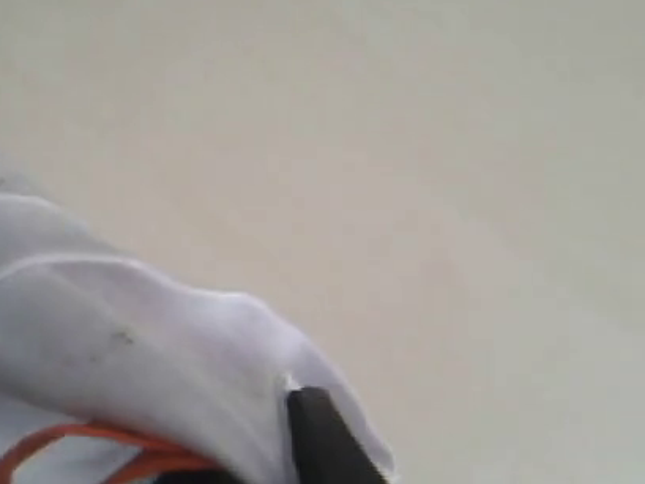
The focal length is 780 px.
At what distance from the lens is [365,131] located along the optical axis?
29.5cm

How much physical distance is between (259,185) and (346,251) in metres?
0.040

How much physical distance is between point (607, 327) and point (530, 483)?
68mm

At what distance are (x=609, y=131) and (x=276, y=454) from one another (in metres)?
0.268

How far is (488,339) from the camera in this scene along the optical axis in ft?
0.989

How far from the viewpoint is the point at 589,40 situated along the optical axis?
0.326m

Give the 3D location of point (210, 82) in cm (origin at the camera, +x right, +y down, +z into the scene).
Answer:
(-4.1, -5.8, 28.2)

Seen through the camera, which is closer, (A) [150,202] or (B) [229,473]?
(B) [229,473]

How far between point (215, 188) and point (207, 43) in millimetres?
54

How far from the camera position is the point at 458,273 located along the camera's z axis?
0.301 meters

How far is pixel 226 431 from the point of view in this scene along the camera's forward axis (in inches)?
3.88

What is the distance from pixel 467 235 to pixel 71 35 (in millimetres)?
164

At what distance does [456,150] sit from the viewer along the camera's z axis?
0.305 m

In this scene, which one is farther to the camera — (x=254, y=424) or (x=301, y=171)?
(x=301, y=171)

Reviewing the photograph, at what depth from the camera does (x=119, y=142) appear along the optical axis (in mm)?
271

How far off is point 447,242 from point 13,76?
0.555ft

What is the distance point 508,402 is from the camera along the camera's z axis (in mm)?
302

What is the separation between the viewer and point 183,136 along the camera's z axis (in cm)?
27.7

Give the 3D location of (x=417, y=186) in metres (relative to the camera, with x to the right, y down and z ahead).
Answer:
(0.036, -0.021, 0.300)

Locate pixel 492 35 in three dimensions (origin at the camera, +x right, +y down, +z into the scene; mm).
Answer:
(67, -82, 314)

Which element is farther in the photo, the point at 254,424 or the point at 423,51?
the point at 423,51
